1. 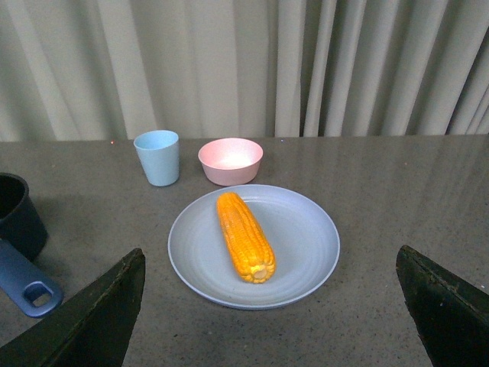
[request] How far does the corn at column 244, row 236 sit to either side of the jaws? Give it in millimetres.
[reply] From here, 9 millimetres to the left.
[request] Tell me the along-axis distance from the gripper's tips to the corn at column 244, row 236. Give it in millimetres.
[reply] That'd be 215 millimetres.
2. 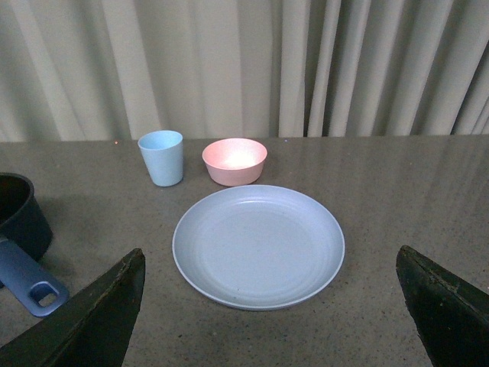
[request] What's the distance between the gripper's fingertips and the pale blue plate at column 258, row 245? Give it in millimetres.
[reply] Estimated at 323 millimetres.
